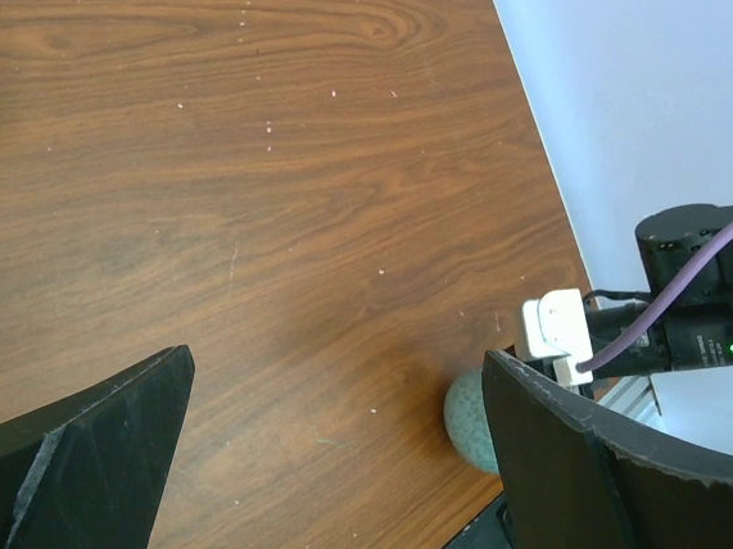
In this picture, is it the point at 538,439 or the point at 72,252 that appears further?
the point at 72,252

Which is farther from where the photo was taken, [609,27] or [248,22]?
[609,27]

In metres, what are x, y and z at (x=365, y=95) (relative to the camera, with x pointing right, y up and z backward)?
(-0.002, 0.198, -0.553)

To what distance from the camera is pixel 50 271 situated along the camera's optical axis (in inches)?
13.75

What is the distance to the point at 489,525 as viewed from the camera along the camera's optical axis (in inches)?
21.37

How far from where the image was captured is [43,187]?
356mm

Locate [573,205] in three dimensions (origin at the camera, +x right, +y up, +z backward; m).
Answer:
(0.330, 0.110, -0.799)

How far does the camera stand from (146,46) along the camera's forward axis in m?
0.42

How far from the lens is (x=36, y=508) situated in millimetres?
75

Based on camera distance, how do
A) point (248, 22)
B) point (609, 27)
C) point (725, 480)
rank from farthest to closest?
point (609, 27)
point (248, 22)
point (725, 480)

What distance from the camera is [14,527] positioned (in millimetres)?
71

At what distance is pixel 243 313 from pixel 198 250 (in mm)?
65

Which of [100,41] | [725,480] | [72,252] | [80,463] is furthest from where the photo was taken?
[100,41]

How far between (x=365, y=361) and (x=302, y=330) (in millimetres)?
74

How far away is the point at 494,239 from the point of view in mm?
639

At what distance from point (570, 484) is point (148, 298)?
1.182 feet

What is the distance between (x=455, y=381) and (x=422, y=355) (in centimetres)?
4.3

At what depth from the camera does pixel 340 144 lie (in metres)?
0.52

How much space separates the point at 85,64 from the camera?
387mm

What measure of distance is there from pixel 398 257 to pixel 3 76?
0.37 m

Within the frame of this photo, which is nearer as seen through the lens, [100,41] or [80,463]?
[80,463]

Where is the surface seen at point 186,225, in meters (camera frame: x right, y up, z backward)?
(-0.149, 0.041, -0.412)

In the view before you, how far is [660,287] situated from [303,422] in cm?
30.3
